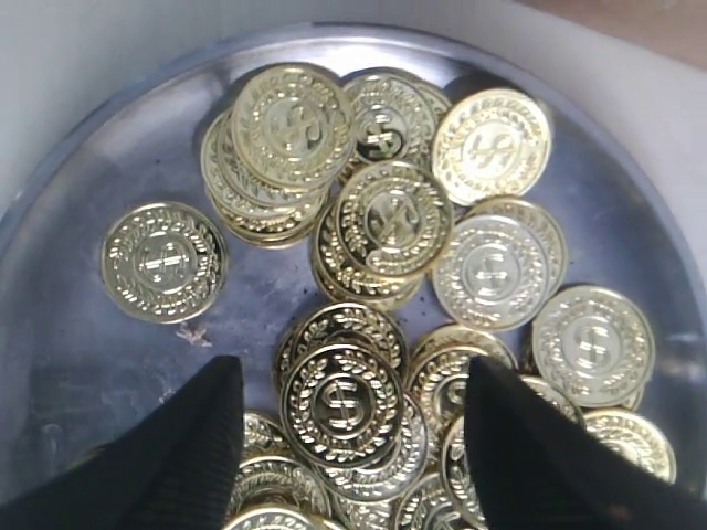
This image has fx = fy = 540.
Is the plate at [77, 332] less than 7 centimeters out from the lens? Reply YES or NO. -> NO
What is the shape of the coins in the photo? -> The coins are round.
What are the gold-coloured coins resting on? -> The gold-coloured coins are resting on a shiny metal tray.
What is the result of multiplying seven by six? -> Seven multiplied by six is forty-two.
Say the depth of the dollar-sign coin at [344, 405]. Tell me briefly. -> Close to 15.2 centimeters.
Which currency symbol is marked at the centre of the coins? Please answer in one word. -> Dollar
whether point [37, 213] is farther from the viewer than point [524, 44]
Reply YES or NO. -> NO
